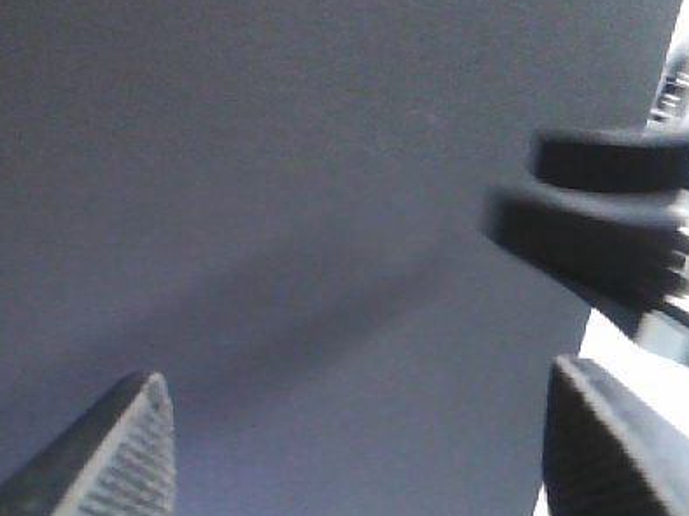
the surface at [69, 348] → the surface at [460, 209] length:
21.5 centimetres
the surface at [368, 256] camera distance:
46.6 centimetres
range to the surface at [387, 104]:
42.3 centimetres
